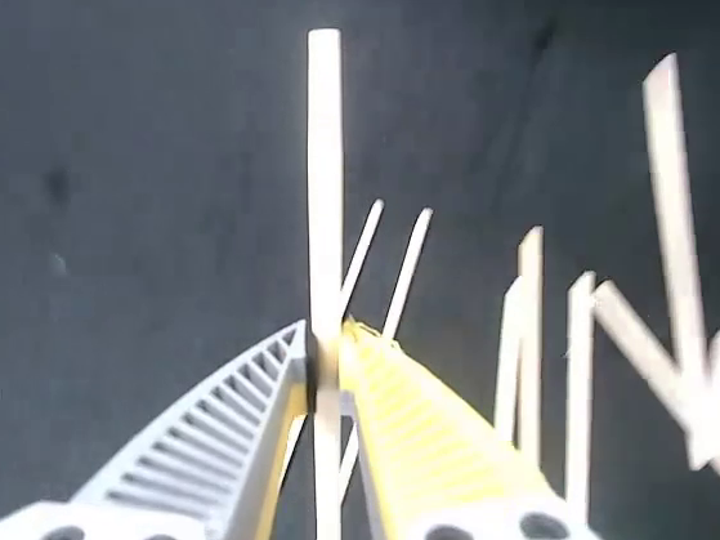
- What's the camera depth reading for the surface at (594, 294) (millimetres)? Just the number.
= 322
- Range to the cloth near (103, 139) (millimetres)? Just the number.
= 381
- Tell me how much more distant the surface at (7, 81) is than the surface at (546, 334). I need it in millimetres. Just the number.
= 76
